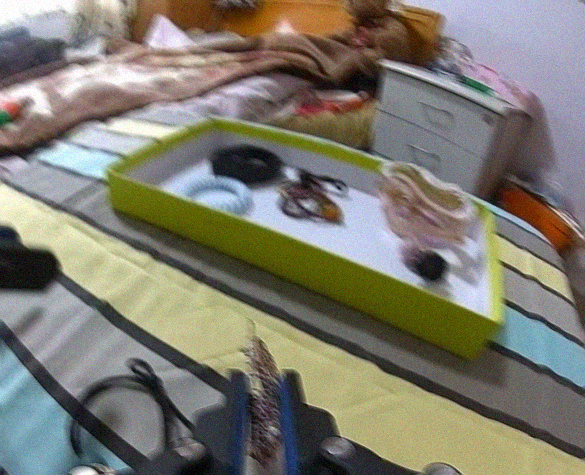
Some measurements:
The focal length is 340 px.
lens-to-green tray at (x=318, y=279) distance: 188 mm
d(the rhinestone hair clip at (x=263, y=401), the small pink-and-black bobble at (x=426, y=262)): 148 mm
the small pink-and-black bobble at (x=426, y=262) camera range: 208 mm
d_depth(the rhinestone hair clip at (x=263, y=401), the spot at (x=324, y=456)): 35 mm
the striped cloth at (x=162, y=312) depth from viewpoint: 169 mm
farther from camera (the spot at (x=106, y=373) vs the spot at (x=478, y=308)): The spot at (x=478, y=308)
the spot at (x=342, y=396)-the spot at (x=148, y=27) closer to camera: The spot at (x=342, y=396)
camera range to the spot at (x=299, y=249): 182 mm
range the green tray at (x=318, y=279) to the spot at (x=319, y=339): 34 mm
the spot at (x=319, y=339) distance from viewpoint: 170 mm
